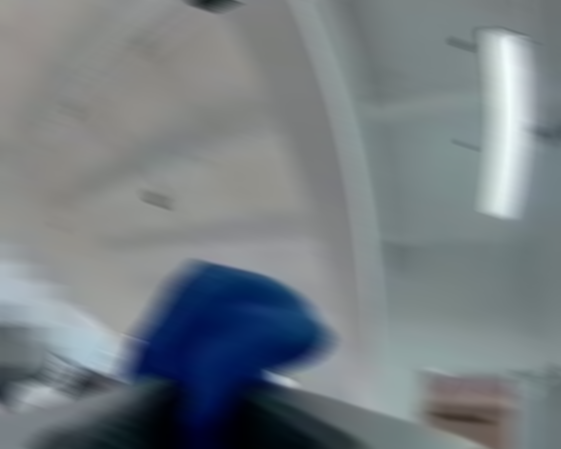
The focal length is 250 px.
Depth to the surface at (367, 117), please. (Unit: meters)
2.15 m
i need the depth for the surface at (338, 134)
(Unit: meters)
0.85 m
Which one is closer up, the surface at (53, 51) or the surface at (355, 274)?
the surface at (355, 274)
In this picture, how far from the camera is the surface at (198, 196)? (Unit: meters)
3.16 m
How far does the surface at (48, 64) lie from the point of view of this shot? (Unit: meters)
2.02 m
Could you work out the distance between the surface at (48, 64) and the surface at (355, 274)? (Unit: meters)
3.86 m
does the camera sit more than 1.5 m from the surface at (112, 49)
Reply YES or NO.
YES
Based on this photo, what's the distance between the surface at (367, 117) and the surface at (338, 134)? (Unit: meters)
1.53 m
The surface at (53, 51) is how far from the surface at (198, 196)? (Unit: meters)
2.57 m
